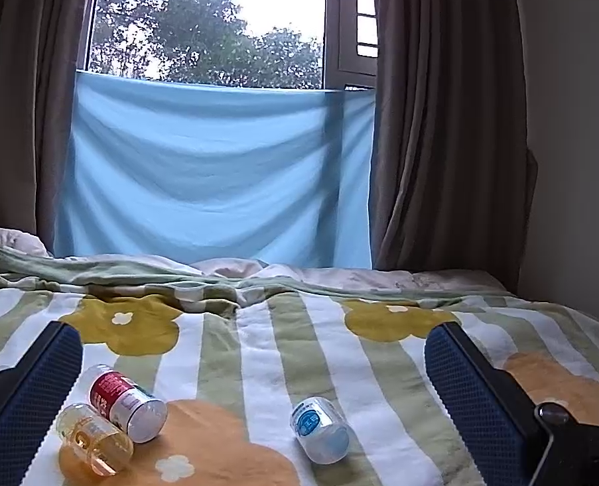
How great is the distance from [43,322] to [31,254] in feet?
0.967

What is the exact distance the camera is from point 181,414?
51.2 centimetres

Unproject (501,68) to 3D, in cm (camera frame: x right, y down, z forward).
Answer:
(72.0, -58.1, 120.5)

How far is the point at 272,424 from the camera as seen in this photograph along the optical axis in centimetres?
51.2

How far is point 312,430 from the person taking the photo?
0.436m

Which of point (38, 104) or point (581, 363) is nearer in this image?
point (581, 363)

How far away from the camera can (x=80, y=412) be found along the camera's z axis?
0.391 metres

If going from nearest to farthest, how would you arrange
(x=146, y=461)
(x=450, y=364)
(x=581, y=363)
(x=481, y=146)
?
(x=450, y=364)
(x=146, y=461)
(x=581, y=363)
(x=481, y=146)

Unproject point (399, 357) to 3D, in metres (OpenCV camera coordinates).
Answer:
(0.175, 0.198, 0.674)

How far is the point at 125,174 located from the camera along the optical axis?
4.076 ft

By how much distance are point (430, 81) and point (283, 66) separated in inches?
19.71

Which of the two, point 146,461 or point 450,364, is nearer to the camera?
point 450,364

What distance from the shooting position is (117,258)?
3.095ft

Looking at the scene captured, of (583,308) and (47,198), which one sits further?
(47,198)

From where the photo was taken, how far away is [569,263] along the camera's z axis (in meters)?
1.051

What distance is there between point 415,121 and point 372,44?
1.235ft

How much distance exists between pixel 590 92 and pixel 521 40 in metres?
0.372

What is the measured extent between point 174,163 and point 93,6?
0.635 m

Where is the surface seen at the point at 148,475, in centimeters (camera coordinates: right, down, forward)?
(-16.0, 26.6, 38.4)

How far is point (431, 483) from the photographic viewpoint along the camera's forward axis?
0.394 m

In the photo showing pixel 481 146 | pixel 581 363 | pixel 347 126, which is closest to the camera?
pixel 581 363

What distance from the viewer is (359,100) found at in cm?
134.1

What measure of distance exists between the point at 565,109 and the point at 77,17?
153.8cm
